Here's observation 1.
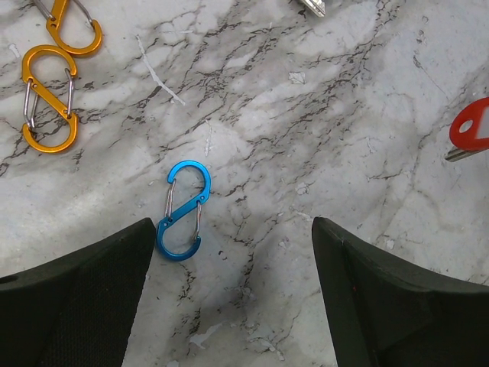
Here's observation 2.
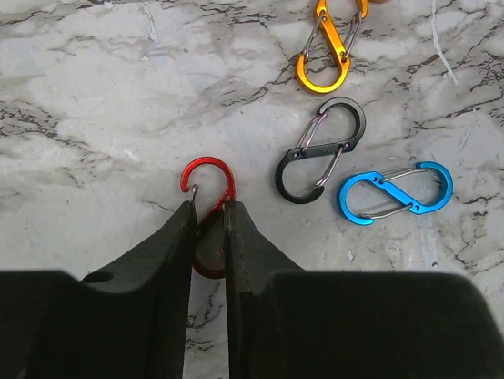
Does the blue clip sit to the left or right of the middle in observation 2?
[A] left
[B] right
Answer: B
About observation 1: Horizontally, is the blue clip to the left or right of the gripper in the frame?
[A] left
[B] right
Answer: A
